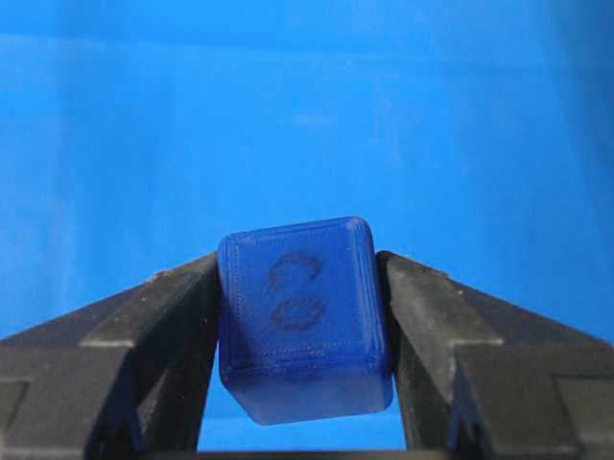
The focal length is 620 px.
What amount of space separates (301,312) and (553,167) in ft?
1.26

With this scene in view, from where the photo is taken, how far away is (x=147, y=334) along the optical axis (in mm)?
93

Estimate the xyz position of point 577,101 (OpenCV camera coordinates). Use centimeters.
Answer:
(21.2, -10.6, 48.4)

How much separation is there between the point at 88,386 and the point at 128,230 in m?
0.34

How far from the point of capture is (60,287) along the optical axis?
1.262 feet

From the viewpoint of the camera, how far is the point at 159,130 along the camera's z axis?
1.447ft

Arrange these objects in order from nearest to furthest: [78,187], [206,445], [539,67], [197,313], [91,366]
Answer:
[91,366], [197,313], [206,445], [78,187], [539,67]

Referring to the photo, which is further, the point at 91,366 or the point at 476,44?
the point at 476,44

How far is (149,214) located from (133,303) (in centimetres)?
31.5

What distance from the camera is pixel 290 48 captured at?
0.48m

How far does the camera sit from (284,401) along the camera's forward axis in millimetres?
137

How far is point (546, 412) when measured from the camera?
0.257 ft

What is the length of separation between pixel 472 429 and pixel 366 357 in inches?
1.81

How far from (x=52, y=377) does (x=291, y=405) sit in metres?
0.07

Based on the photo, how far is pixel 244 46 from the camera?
47.6 centimetres

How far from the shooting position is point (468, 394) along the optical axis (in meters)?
0.08

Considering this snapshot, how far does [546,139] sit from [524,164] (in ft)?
0.10

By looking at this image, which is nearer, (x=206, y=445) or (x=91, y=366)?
(x=91, y=366)

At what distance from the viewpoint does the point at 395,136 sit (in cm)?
46.0

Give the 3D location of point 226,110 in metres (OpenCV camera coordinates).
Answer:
(-0.056, -0.093, 0.454)

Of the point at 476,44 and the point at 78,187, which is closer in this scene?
the point at 78,187

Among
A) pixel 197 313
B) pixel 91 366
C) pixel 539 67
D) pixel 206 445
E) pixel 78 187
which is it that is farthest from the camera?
pixel 539 67

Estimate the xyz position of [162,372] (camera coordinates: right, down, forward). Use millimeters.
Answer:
(-23, 21, 100)
